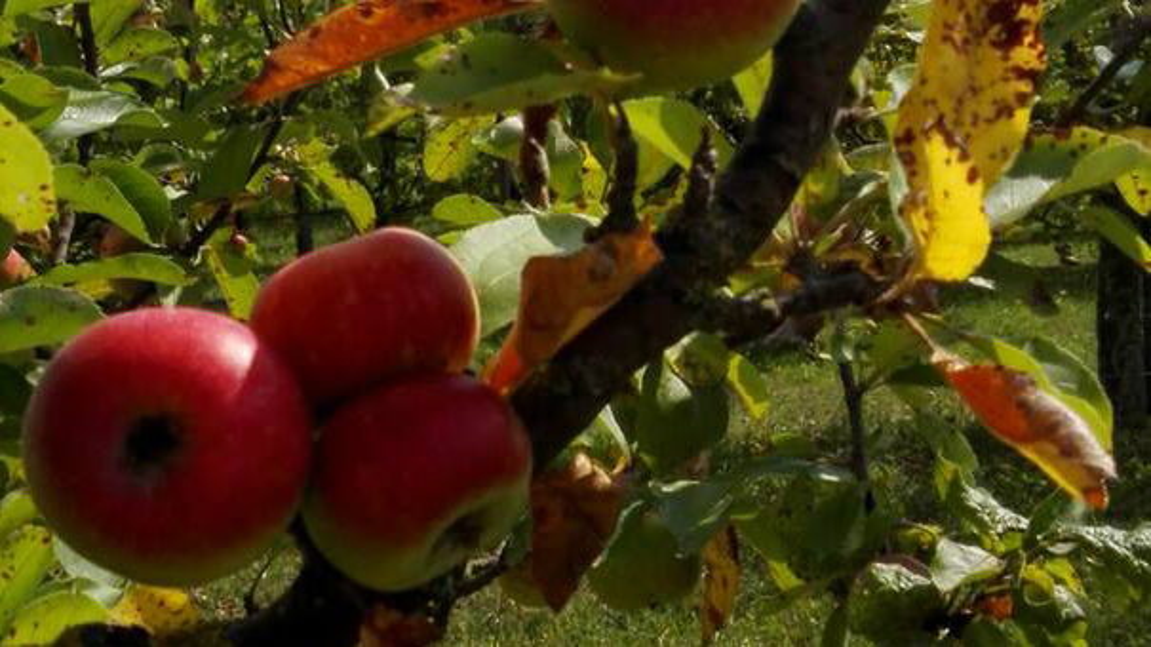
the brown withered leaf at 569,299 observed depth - 0.560 m
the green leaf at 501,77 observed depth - 0.585 m
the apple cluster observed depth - 0.572 m
